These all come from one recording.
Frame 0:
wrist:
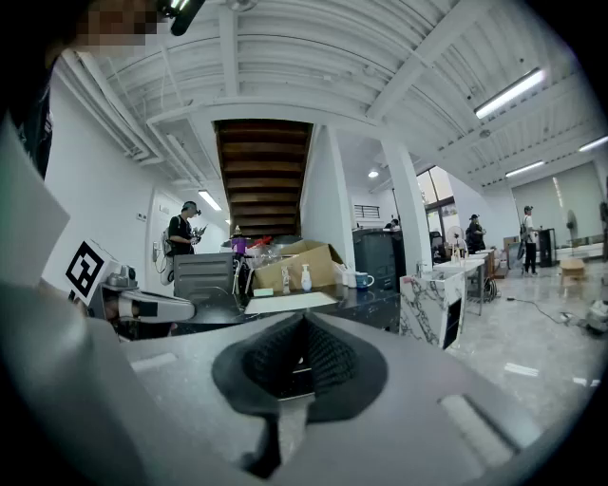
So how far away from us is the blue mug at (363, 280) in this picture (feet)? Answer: 2.6
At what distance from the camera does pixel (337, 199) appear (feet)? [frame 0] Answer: 4.8
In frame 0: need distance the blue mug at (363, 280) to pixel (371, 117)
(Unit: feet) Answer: 6.9
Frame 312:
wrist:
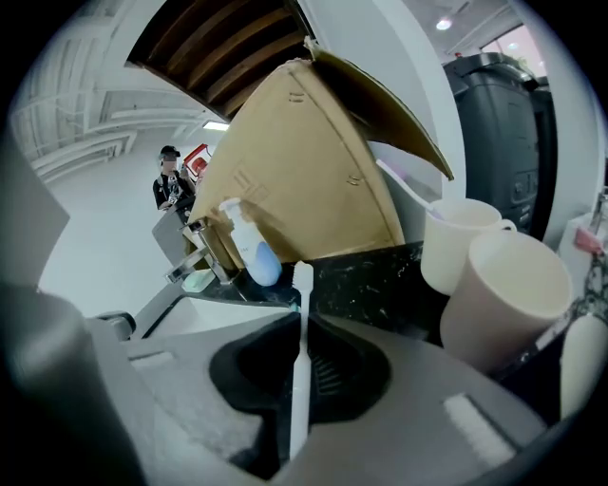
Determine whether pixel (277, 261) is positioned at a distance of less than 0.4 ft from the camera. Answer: No
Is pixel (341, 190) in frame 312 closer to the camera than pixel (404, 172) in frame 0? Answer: Yes
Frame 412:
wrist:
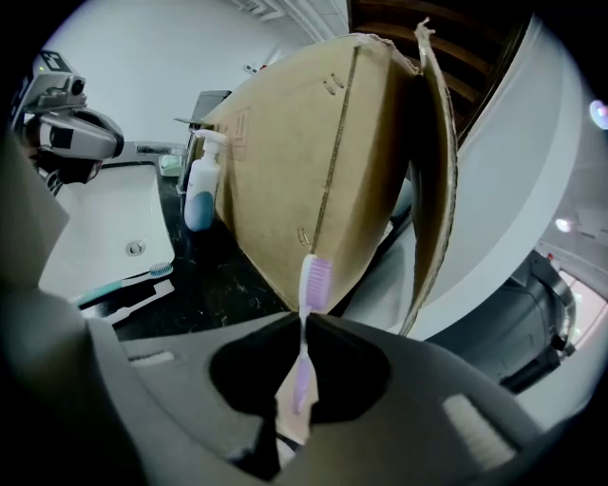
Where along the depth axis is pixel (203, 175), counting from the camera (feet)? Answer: 0.6
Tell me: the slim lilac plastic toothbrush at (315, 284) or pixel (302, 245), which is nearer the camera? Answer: slim lilac plastic toothbrush at (315, 284)
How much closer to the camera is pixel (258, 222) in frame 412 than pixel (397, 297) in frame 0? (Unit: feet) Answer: 1.4
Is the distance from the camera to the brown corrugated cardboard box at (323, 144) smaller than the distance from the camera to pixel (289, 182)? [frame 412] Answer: Yes
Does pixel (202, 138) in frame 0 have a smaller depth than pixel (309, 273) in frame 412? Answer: No
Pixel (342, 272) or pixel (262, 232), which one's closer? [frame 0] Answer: pixel (342, 272)
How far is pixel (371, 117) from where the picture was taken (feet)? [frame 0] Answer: 4.8
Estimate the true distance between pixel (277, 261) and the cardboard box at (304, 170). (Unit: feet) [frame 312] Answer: 0.5
